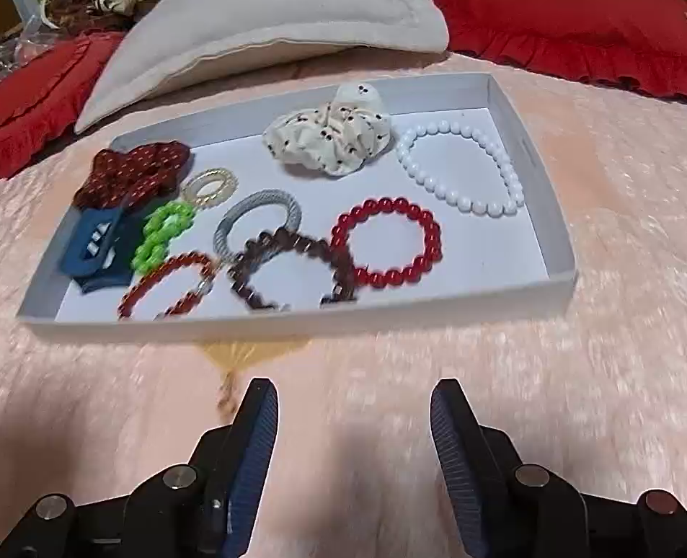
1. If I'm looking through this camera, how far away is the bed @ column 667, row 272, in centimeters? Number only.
20.8
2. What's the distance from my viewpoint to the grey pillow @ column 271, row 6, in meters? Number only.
0.373
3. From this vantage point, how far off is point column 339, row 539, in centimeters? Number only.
16.3
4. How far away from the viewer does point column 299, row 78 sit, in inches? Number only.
16.6
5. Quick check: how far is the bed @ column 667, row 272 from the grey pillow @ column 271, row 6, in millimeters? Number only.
405
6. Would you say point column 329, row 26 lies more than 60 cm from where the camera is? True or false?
false
